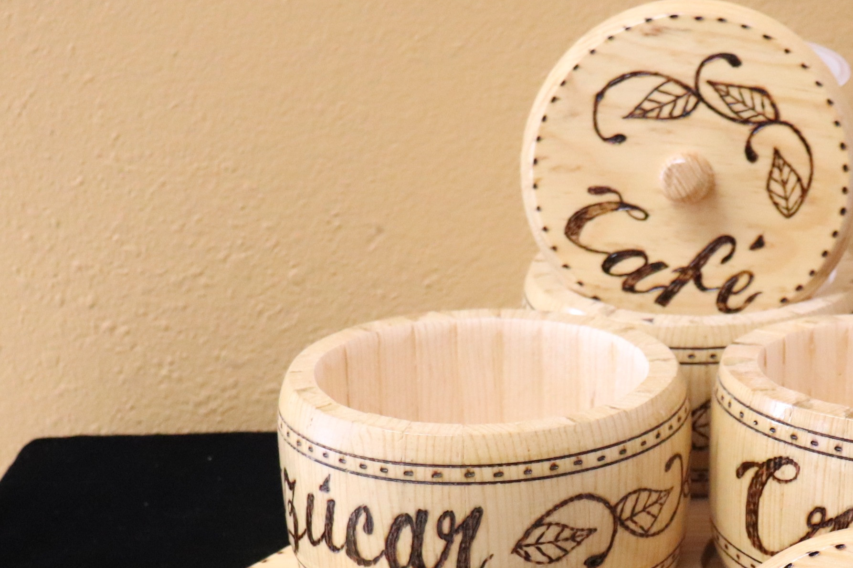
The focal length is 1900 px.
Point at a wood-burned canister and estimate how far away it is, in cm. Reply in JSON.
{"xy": [488, 469], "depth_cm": 52.9}
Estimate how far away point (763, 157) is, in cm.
61.7
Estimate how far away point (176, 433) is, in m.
0.814
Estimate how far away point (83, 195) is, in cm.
75.3
